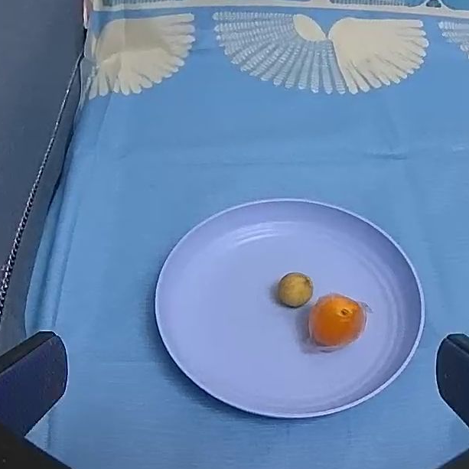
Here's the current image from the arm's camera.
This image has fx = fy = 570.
Operator: If air were blown at the orange fruit located at (338,319) from the outside inward toward the photo's middle, which way would the orange fruit located at (338,319) be pushed, right or left?
Robot: left
Operator: Measuring x from the photo's centre, increasing to the left, is the orange fruit located at (338,319)'s horizontal error negative or positive?
Robot: negative
